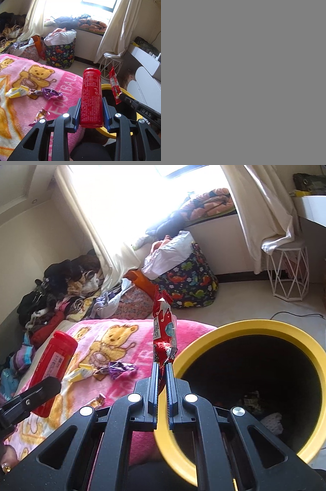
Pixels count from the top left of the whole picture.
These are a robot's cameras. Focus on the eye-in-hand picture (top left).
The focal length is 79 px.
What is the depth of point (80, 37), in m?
1.283
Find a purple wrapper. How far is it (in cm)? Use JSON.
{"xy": [50, 93], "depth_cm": 26.8}
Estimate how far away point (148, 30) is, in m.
0.971
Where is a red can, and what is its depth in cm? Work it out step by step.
Pixel: (91, 95)
Endpoints: (81, 97), (102, 98)
Size in the image = sqrt((102 - 81)**2 + (98 - 97)**2) = 21 px
Physical size ~ 2.9 cm
Depth = focal length * physical size / size in the image = 79 * 2.9 / 21 = 10.9 cm
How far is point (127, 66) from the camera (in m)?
1.407
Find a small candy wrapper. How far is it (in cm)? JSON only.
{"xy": [41, 114], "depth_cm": 20.6}
